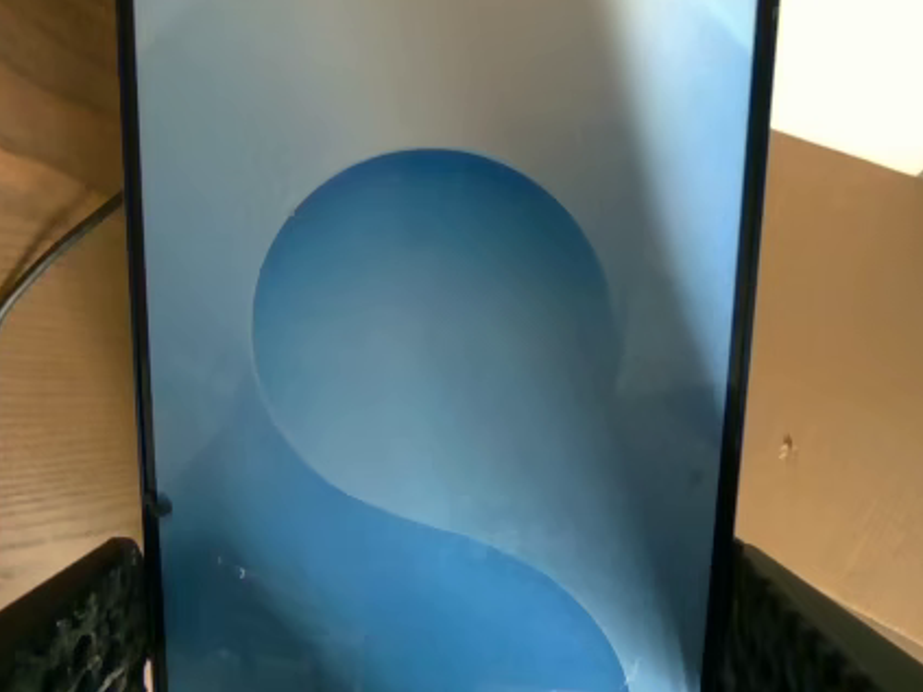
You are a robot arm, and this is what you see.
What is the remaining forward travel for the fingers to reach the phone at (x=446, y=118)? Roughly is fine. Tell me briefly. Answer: Estimated 15 mm.
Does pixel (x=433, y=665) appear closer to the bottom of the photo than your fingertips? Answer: Yes.
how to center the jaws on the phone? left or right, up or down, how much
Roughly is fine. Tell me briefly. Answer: The move is 2 mm right and 58 mm up.
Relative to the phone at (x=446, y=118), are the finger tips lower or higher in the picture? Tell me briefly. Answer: The finger tips are lower in the picture.
